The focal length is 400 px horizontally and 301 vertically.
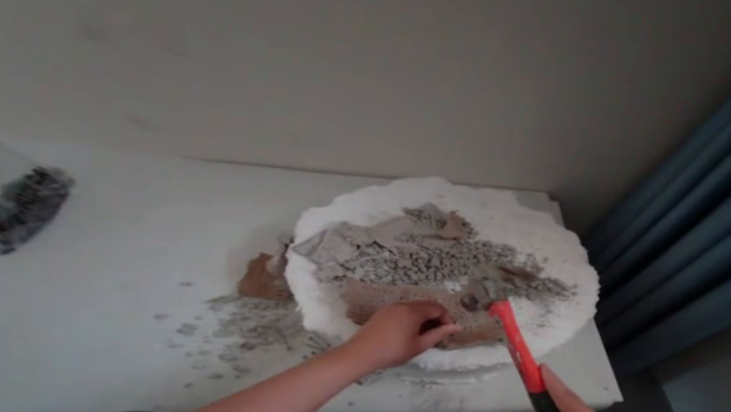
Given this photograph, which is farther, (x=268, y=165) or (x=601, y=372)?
(x=268, y=165)

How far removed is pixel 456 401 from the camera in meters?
0.448

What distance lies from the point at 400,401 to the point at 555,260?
34.8 centimetres

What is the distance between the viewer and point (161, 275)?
2.133ft

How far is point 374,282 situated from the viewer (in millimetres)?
506

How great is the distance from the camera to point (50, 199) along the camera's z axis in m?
0.770

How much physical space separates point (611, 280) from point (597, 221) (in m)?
0.194

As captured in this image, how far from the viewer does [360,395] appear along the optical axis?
46.3 cm

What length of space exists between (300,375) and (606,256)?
2.528 feet

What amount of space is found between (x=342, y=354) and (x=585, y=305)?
0.345m

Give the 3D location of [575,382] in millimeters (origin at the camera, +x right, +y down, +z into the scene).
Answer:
(289, 320, 458)

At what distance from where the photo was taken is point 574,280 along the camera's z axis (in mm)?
515

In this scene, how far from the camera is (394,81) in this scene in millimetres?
986

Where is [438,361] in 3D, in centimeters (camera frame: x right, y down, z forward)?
(7.2, 22.2, 40.4)

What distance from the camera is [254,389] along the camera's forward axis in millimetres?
322

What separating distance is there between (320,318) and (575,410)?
31.4 cm

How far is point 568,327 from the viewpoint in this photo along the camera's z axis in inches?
17.50

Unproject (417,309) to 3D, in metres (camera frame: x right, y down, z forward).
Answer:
(0.047, 0.134, 0.391)

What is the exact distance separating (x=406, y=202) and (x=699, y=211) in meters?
0.468
